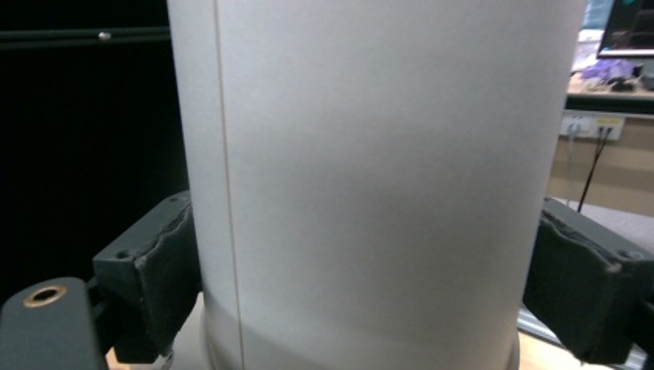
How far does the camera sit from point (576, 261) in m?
0.065

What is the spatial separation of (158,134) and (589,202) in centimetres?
159.8

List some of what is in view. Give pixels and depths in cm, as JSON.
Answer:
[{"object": "top cup", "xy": [370, 176], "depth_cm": 4.7}]

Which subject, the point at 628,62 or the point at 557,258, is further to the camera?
the point at 628,62

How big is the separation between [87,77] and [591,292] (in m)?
1.141

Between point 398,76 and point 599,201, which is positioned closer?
point 398,76

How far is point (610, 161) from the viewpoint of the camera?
1.191 metres

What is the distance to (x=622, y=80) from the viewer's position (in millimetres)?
1245

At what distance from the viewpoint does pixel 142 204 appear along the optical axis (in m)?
1.137

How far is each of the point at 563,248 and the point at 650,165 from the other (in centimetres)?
150.0

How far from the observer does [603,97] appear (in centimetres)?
84.8

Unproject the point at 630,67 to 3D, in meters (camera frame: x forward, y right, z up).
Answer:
(1.304, 1.191, 0.462)

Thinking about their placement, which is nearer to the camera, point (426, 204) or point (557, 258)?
point (426, 204)

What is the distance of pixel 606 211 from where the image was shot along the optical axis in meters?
1.254

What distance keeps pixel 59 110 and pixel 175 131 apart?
1.100 ft

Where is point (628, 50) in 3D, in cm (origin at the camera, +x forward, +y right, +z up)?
(126.7, 115.0, 51.3)

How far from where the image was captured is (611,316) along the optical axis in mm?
61

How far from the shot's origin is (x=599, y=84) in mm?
1237
